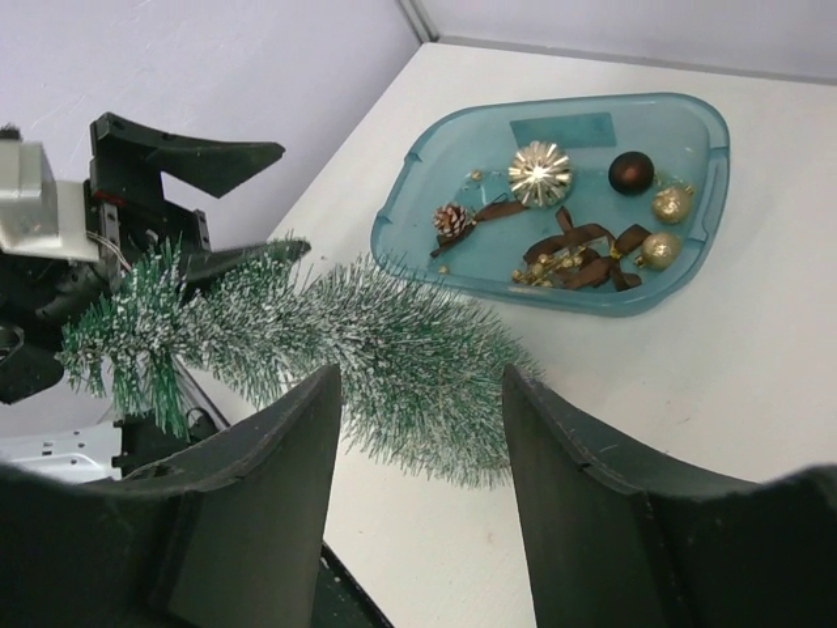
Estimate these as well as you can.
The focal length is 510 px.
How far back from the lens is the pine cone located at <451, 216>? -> 0.644 metres
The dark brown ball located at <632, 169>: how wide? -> 0.047 metres
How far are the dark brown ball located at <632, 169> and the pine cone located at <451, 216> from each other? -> 0.215 metres
